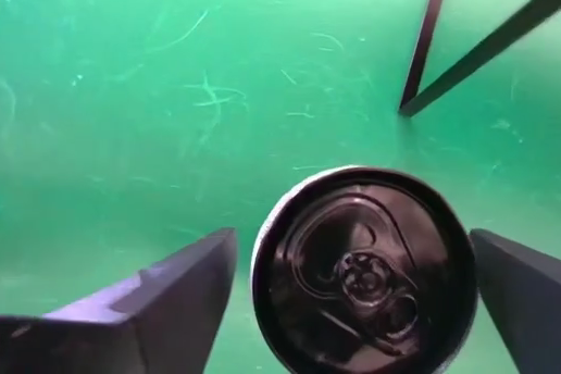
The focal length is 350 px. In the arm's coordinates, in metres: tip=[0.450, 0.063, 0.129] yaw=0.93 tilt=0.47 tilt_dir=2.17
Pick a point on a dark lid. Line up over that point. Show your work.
Dark lid: pixel (362, 270)
Where the gripper would land: (354, 243)
Error right in the image ≈ -0.002 m
Error up in the image ≈ -0.005 m
Image right, in the arm's axes = (cos(yaw), sin(yaw)) = (cos(0.93), sin(0.93)) = (0.598, 0.802)
Image up, in the arm's axes = (-sin(yaw), cos(yaw)) = (-0.802, 0.598)
Move = error right × image right + error up × image up = -0.002 × (0.598, 0.802) + (-0.005) × (-0.802, 0.598) = (0.003, -0.005) m
Target = tip + move = (0.450, 0.063) + (0.003, -0.005) = (0.453, 0.058) m
Distance to move = √(0.003² + (-0.005)²) = 0.006 m
Lined up already (within 0.02 m)? 0.006 < 0.02, so yes
